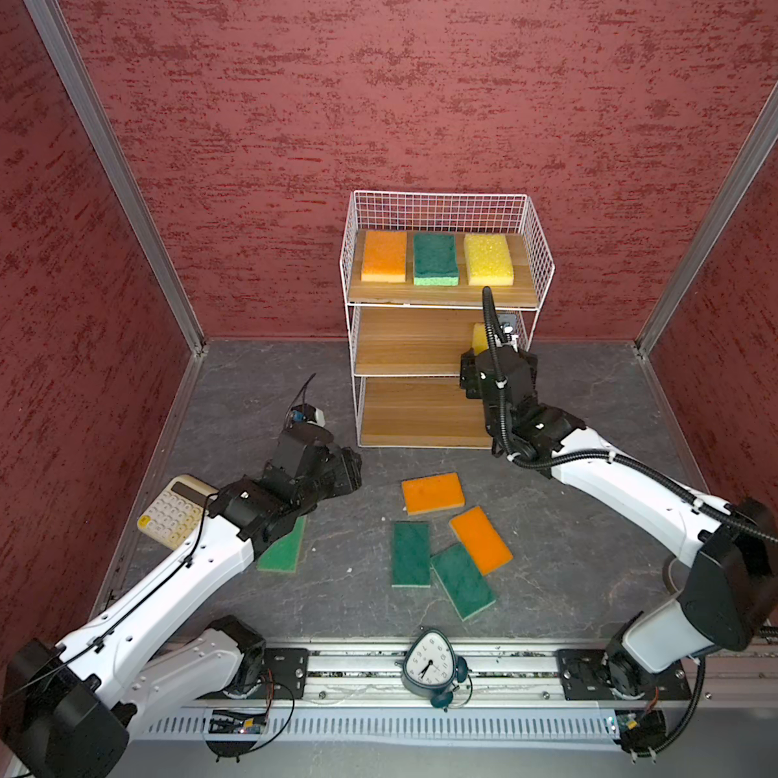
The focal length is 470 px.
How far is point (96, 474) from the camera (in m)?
0.877
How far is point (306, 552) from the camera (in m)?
0.890
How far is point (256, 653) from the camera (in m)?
0.667
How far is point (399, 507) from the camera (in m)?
0.947
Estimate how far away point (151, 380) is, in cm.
107.6
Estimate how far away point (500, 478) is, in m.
0.994
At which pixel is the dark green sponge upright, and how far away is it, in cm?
(410, 542), 89.1 cm
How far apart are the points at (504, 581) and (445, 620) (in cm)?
12.8
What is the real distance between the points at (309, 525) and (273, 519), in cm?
39.3
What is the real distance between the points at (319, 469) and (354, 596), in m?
0.354
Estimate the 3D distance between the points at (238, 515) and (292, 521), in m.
0.070
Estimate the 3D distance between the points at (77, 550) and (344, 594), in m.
0.473
